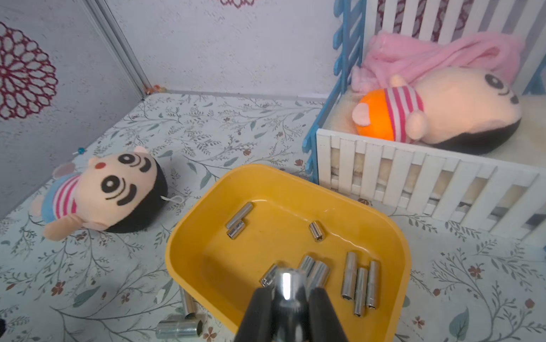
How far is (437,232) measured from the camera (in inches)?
11.42

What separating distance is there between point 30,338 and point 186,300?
7.87 inches

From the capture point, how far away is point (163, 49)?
0.66 metres

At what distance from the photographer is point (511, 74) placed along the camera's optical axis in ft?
1.02

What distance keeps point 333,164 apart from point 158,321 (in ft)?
0.93

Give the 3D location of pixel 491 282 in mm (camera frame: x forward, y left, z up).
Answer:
(244, -239, -113)

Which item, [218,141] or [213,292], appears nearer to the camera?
[213,292]

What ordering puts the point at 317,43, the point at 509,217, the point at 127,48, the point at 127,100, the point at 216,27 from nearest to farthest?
the point at 509,217
the point at 317,43
the point at 216,27
the point at 127,48
the point at 127,100

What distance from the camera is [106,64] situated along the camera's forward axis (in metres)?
0.68

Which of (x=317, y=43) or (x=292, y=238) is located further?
(x=317, y=43)

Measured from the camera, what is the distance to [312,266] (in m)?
0.28

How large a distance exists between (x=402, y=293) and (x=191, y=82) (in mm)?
690

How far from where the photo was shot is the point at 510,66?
30.2 cm

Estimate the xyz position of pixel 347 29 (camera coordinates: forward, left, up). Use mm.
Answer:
(329, -107, 187)

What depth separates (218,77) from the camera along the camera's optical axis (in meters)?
0.65

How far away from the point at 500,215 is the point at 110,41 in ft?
2.93

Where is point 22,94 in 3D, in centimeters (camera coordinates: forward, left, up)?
(53.8, 53.0, 15.2)

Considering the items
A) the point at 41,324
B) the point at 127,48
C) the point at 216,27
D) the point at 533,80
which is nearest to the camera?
the point at 41,324

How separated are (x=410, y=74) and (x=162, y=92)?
67.5 centimetres

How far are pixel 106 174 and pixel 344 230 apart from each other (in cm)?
32.4

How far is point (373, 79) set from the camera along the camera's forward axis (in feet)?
1.17

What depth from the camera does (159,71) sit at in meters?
0.71

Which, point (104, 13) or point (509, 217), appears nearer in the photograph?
point (509, 217)
